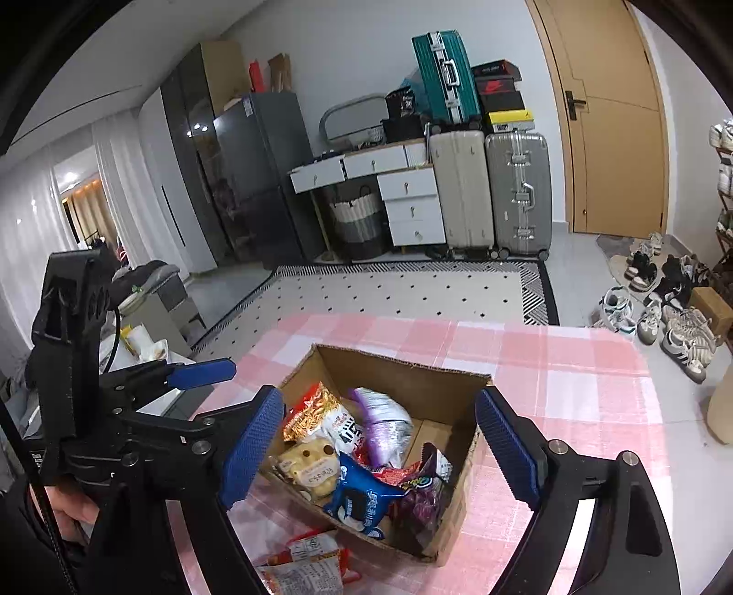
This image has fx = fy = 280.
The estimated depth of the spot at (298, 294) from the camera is 82.9 inches.
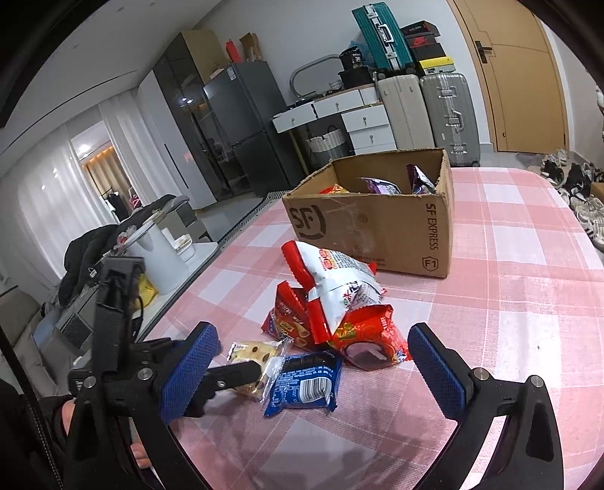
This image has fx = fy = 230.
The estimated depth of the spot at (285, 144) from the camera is 94.4 inches.
